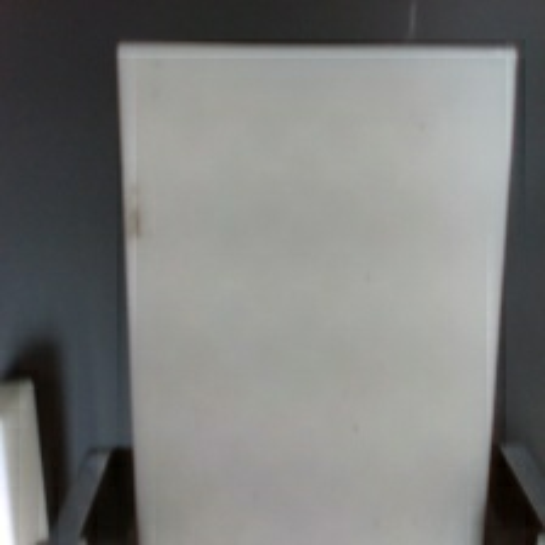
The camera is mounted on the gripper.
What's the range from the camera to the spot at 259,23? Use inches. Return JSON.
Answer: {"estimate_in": 8.2}
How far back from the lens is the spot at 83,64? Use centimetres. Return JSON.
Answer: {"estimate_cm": 20.4}
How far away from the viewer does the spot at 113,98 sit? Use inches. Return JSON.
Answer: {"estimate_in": 8.2}
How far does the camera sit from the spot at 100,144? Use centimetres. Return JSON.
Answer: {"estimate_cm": 21.0}
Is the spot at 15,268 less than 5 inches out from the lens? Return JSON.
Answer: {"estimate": false}
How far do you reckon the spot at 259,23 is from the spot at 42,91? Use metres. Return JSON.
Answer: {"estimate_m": 0.117}
